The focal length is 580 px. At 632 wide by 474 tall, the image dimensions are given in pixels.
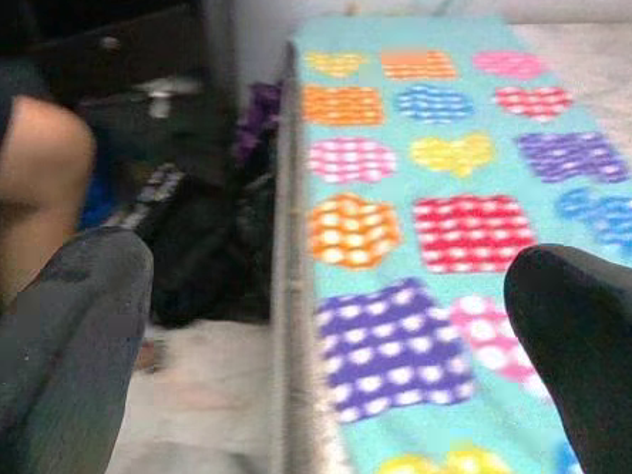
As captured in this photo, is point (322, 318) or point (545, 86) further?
point (545, 86)

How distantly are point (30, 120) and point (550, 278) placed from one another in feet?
2.47

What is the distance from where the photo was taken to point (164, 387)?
100.4 cm

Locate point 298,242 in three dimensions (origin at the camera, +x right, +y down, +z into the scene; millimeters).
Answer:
(-22, 6, 703)

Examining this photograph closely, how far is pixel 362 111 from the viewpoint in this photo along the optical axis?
0.94 m

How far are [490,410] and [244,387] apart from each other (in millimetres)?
592

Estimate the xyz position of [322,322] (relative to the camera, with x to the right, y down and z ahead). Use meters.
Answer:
(0.006, 0.085, 0.583)

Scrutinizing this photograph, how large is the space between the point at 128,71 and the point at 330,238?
21.41 inches

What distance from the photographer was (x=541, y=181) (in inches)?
31.13

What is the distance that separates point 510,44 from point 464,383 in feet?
2.92

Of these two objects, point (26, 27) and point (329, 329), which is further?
point (26, 27)

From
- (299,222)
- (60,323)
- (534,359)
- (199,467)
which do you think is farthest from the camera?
(199,467)

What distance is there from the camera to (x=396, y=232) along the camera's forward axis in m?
0.70

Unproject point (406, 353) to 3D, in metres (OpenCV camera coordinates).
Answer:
(0.083, 0.108, 0.541)

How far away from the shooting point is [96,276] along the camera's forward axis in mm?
78

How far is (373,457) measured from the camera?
0.47 meters

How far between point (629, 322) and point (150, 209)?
1.11m

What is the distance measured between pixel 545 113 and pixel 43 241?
2.628ft

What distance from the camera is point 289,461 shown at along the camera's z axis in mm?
515

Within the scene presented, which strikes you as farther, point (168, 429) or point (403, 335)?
point (168, 429)

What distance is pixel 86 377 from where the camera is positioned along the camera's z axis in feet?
0.23

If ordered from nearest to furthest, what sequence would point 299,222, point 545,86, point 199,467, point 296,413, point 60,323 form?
point 60,323 < point 296,413 < point 299,222 < point 199,467 < point 545,86

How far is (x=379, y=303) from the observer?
59.5 cm
